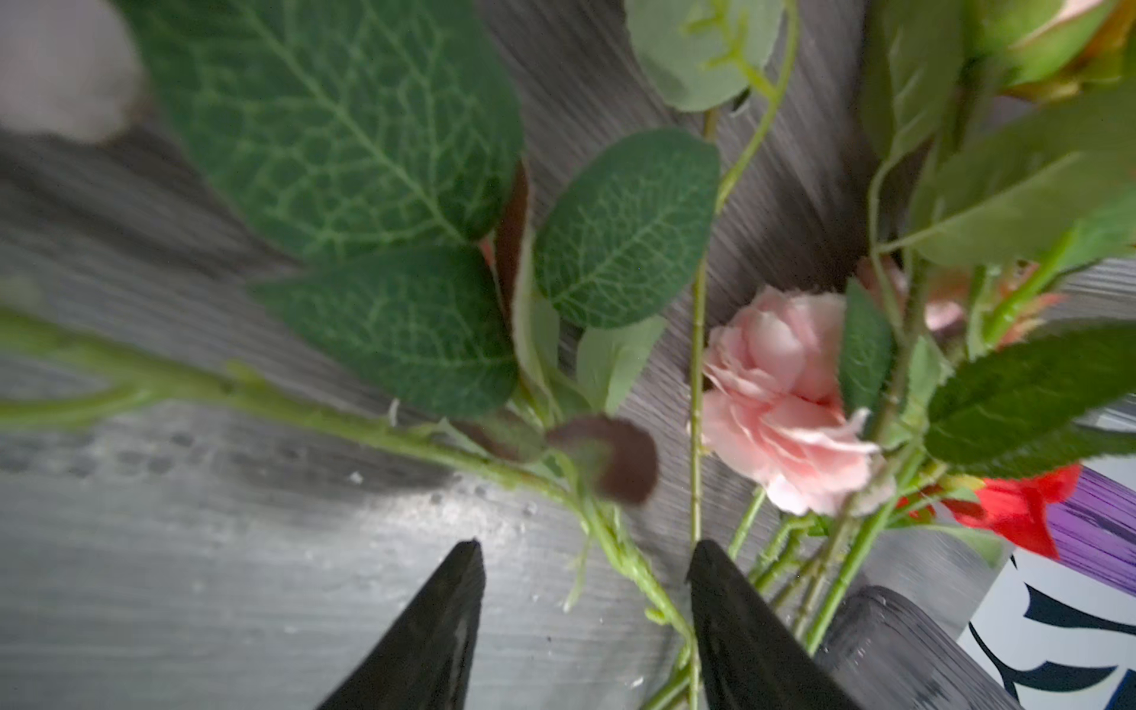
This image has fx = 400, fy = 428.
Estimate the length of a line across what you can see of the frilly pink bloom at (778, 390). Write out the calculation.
Actual size ≈ 6.7 cm
Edge pixels: (756, 296), (806, 511)
Size in pixels = sqrt((806 - 756)^2 + (511 - 296)^2) = 221 px
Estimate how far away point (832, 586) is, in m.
0.15
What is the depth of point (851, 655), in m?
0.28
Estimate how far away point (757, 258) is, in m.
0.13
